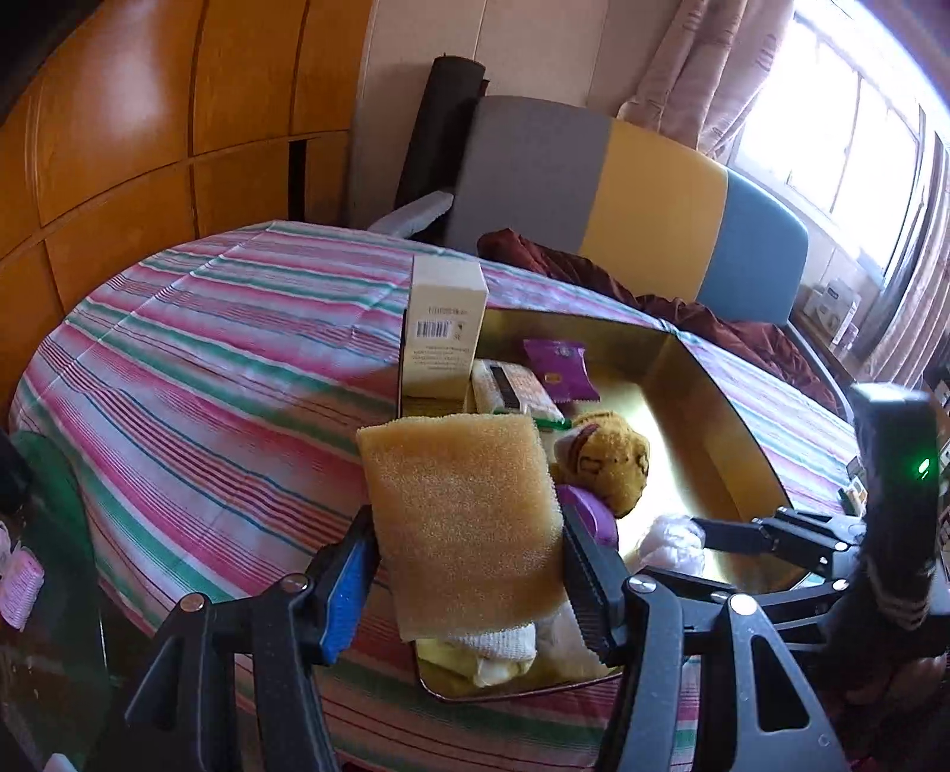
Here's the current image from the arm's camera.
**Looking at the picture, what's the actual width of the tan sponge at (463, 523)?
A. 4 inches
B. 2 inches**
B.

**Give me the direct distance from the gold tray at (682, 380) to the tan sponge at (463, 523).
A. 25 inches
B. 50 inches
C. 99 inches
D. 12 inches**
D.

**Which of the striped cloth at (225, 357) and the tan sponge at (463, 523) is at the greater distance from the camera?
A. the striped cloth
B. the tan sponge**
A.

